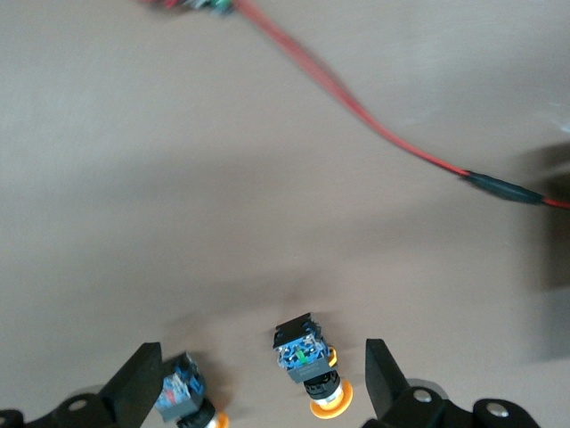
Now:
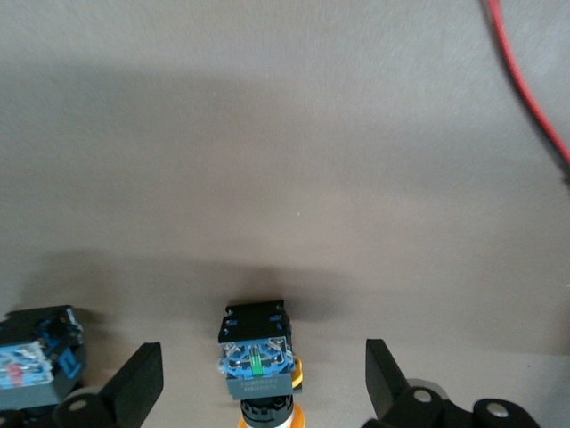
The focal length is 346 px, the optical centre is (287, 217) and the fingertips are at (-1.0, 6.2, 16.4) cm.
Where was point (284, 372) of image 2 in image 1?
[320, 357]
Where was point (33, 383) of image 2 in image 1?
[181, 400]
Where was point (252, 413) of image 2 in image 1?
[311, 389]
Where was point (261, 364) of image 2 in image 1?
[304, 355]
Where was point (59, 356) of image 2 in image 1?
[189, 381]
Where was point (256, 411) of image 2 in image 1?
[314, 387]
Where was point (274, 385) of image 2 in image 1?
[317, 367]
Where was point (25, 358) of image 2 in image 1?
[172, 385]
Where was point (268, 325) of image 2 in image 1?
[301, 330]
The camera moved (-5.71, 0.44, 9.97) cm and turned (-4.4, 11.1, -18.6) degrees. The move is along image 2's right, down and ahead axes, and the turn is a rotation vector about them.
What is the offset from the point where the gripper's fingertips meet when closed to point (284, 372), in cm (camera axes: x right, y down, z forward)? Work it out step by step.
Match in image 1: (320, 357)
Lens distortion: small
With the camera's turn undone = (320, 357) rotated by (4.4, -11.1, 18.6) degrees = (212, 321)
Shift in x = 212 - 284 = -72 px
Pixels from centre = 212 - 287 = -75 px
Depth = (focal length * move right - pixels from centre * move ahead) / shift = (346 * (-5.71) - (-75) * 9.97) / (-72) = (-1975.66 - (-747.75)) / (-72) = -1227.91 / (-72) = 17.1 cm
Right of the camera = (x - centre x) * depth / focal length = (284 - 287) * 17.1 / 346 = -0.1 cm
Down from the camera = (y - centre y) * depth / focal length = (372 - 217) * 17.1 / 346 = 7.7 cm
Offset = (right, down, depth) - fingertips = (-0.1, 7.7, 17.1) - (-1.0, 6.2, 16.4) = (0.9, 1.5, 0.7) cm
Between the fingers? maybe
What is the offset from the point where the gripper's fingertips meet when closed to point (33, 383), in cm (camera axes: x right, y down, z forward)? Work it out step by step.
Match in image 1: (181, 400)
Lens distortion: small
With the camera's turn undone = (181, 400) rotated by (4.4, -11.1, 18.6) degrees = (54, 327)
Shift in y = 327 - 383 = -56 px
Pixels from centre = 327 - 217 = 110 px
Depth = (focal length * move down - pixels from centre * move ahead) / shift = (346 * 0.44 - 110 * 9.97) / (-56) = (152.24 - 1096.7) / (-56) = -944.46 / (-56) = 16.9 cm
Right of the camera = (x - centre x) * depth / focal length = (33 - 287) * 16.9 / 346 = -12.4 cm
Down from the camera = (y - centre y) * depth / focal length = (383 - 217) * 16.9 / 346 = 8.1 cm
Offset = (right, down, depth) - fingertips = (-12.4, 8.1, 16.9) - (-1.0, 6.2, 16.4) = (-11.4, 1.9, 0.5) cm
Between the fingers? no
